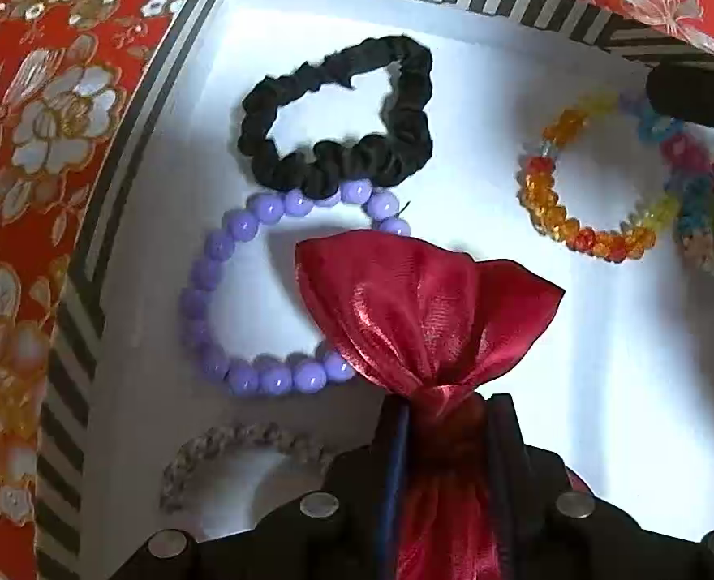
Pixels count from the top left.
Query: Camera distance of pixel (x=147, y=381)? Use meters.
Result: It's 0.134 m away.
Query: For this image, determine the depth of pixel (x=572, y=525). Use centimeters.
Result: About 6.8 cm from the camera.
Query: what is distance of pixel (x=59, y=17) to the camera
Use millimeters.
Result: 174 mm.
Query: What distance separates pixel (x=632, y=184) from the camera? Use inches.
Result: The camera is 6.4 in from pixel (x=632, y=184).
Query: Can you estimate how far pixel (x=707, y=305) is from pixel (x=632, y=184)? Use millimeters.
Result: Approximately 55 mm.
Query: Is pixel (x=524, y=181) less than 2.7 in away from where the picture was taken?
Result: no
